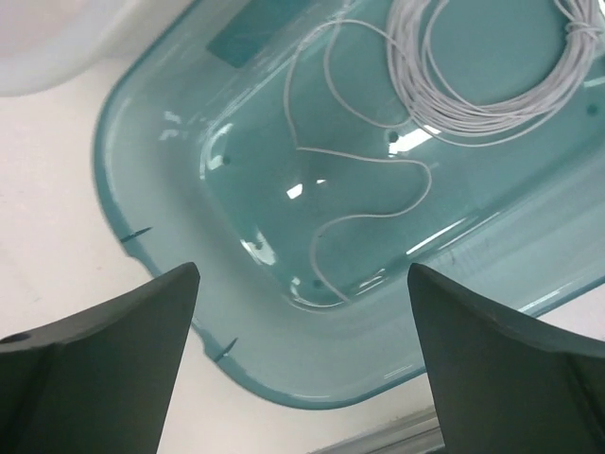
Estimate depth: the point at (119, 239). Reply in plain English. The depth of the point at (119, 239) is 0.240 m.
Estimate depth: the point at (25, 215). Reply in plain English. The depth of the point at (25, 215) is 0.358 m.
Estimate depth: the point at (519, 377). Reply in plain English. The depth of the point at (519, 377) is 0.073 m.
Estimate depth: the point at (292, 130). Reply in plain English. The depth of the point at (292, 130) is 0.293 m.
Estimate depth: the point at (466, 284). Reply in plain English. The depth of the point at (466, 284) is 0.299 m.
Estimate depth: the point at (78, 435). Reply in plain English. The depth of the point at (78, 435) is 0.075 m.
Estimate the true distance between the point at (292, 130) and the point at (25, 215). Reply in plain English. The 3D distance between the point at (292, 130) and the point at (25, 215) comes to 0.281 m.
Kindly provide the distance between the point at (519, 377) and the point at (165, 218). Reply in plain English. distance from the point at (519, 377) to the point at (165, 218) is roughly 0.241 m
